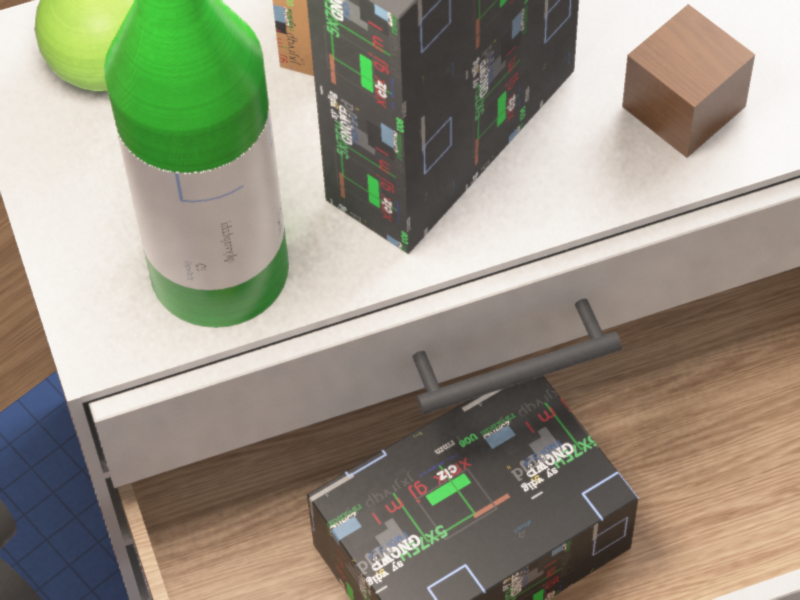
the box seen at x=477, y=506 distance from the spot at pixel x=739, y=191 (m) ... 0.2
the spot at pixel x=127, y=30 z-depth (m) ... 1.1
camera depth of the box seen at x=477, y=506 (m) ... 1.3
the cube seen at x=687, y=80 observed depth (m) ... 1.3
